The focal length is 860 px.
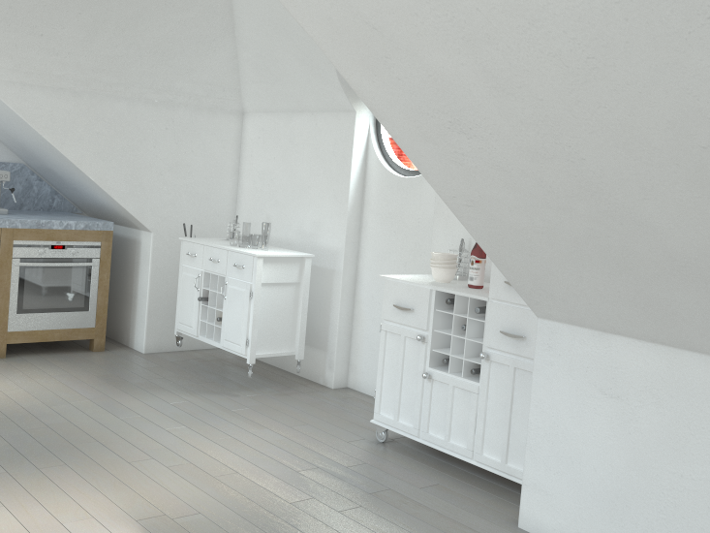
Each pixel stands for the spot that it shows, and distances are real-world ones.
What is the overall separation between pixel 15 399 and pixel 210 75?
2.62m

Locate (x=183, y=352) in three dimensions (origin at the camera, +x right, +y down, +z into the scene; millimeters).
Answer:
(-1311, 652, 6602)

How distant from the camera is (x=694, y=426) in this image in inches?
124

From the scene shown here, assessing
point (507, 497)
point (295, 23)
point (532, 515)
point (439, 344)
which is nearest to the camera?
point (532, 515)

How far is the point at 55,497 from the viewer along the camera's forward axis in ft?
11.9

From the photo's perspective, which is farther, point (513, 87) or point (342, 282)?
point (342, 282)

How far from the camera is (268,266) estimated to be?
552 centimetres

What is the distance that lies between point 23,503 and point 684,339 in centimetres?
266

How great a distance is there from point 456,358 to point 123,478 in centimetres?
170

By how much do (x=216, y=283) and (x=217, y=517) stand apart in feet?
8.19

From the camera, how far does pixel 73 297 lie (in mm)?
6195

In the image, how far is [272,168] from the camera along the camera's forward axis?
21.1 feet

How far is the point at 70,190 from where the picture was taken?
264 inches

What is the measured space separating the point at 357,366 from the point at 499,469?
6.29 ft

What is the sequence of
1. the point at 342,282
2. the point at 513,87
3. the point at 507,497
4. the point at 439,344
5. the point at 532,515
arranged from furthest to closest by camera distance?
the point at 342,282 → the point at 439,344 → the point at 507,497 → the point at 532,515 → the point at 513,87

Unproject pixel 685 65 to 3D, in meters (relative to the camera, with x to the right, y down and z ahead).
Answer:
(0.75, -0.46, 1.93)

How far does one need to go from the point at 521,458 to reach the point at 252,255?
222 cm

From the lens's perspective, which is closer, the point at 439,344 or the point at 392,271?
the point at 439,344

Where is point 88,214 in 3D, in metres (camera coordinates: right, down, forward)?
(-2.21, -0.43, 7.10)

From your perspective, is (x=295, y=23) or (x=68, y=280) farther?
(x=68, y=280)

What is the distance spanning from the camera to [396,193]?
557cm

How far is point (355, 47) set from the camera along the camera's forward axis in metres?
2.63

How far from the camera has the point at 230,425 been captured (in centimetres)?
484
